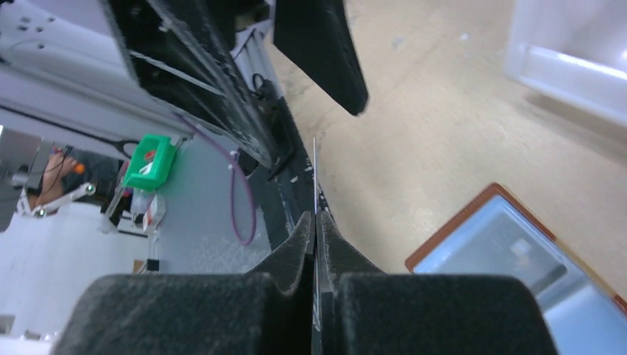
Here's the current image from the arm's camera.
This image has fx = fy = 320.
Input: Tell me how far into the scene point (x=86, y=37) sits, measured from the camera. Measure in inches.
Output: ~23 inches.
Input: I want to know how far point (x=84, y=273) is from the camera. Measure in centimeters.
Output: ~249 centimeters.
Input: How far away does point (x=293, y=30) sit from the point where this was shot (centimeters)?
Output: ~17 centimeters.
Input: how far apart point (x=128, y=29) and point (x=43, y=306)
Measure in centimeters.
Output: ~294 centimeters.
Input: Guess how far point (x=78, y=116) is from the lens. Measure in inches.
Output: ~32 inches.
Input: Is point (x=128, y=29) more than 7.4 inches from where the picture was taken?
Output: No.
